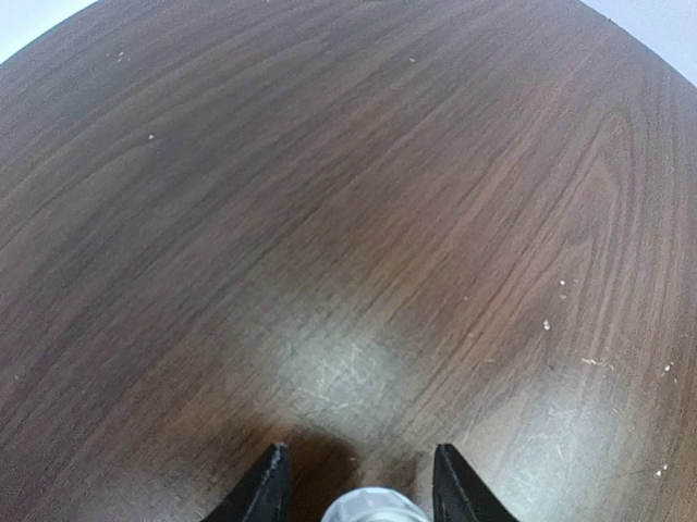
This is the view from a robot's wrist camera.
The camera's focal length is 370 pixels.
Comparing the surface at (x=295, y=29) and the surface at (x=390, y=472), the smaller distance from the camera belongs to the surface at (x=390, y=472).
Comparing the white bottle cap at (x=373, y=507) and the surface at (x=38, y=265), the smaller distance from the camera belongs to the white bottle cap at (x=373, y=507).
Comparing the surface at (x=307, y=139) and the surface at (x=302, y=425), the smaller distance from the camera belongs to the surface at (x=302, y=425).
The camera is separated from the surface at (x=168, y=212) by 5.2 inches.
